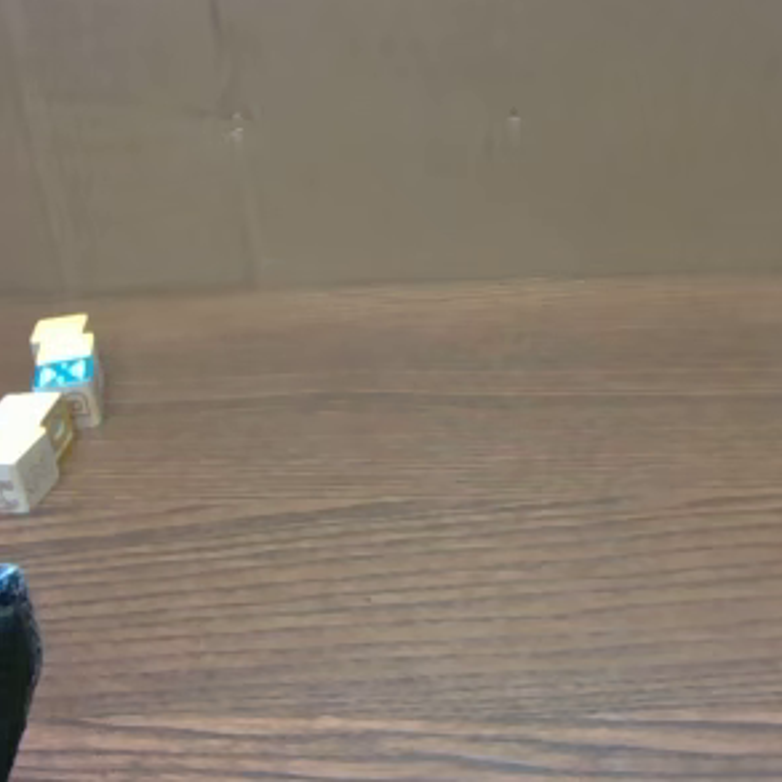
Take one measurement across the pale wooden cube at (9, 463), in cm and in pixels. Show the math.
Physical size ≈ 3.9 cm
Edge pixels: (9, 428), (9, 511)
Size in the image = 511 - 428 = 83 px
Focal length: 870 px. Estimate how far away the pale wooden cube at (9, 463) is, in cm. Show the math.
Distance = focal length × physical size / size in the image = 870 × 3.9 / 83 = 40.9 cm
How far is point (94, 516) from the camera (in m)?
0.412
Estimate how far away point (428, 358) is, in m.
0.534
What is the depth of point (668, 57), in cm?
56.6
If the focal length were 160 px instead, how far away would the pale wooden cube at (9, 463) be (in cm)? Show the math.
Distance = focal length × physical size / size in the image = 160 × 3.9 / 83 = 7.5 cm
